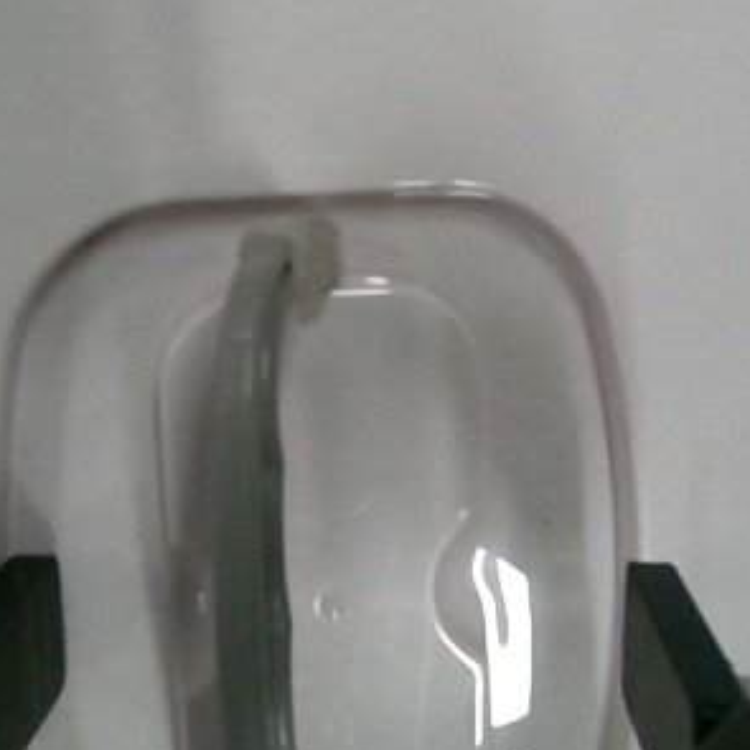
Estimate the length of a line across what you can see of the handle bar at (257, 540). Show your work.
Real span ≈ 1.1 cm
Opposite edges: (213, 540), (284, 540)
Apparent span = 284 - 213 = 71 px
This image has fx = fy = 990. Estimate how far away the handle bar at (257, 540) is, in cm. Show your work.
Depth = focal length * real span / apparent span = 990 * 1.1 / 71 = 15.3 cm
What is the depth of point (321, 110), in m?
0.148
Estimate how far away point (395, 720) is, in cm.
16.4
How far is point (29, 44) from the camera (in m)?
0.138
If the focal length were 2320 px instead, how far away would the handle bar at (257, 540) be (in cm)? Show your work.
Depth = focal length * real span / apparent span = 2320 * 1.1 / 71 = 35.9 cm
